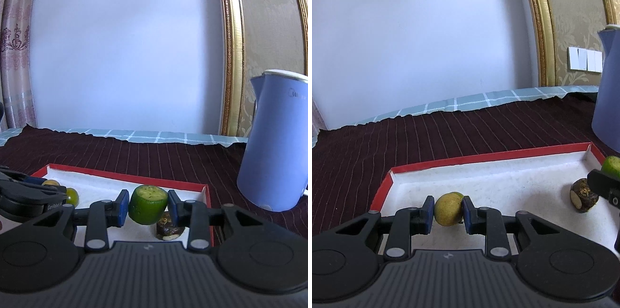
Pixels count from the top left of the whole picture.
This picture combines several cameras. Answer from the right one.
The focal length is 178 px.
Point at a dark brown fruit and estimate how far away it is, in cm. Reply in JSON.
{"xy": [583, 197], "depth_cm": 15.6}
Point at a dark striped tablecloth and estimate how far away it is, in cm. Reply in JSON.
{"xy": [426, 142], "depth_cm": 35.6}
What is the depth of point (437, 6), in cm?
51.1
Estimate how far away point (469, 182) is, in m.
0.247
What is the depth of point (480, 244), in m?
0.175
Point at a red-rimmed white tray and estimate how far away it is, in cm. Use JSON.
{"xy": [487, 157], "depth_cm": 23.6}
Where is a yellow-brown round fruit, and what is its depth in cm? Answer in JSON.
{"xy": [448, 209], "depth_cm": 12.9}
